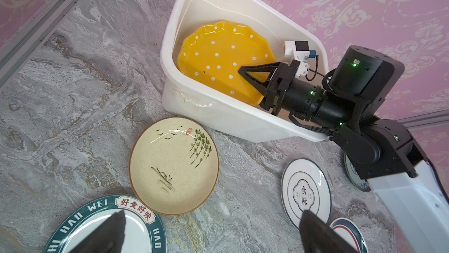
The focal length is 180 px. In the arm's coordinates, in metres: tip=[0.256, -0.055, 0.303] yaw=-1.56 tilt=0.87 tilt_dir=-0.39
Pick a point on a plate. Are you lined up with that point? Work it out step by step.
Plate: at (174, 154)
Going straight down, the gripper lands at: (148, 193)
Offset right in the picture ≈ 0.047 m
Offset up in the picture ≈ 0.069 m
Picture right, in the arm's axes = (cos(yaw), sin(yaw)) = (cos(-1.56), sin(-1.56)) = (0.011, -1.000)
Picture up, in the arm's axes = (-sin(yaw), cos(yaw)) = (1.000, 0.011)
Move = offset right × picture right + offset up × picture up = 0.047 × (0.011, -1.000) + 0.069 × (1.000, 0.011) = (0.070, -0.046) m
Target = tip + move = (0.256, -0.055) + (0.070, -0.046) = (0.326, -0.101) m
Distance to move = √(0.070² + (-0.046)²) = 0.084 m
Lined up (within 0.02 m)? 0.084 ≥ 0.02, so no
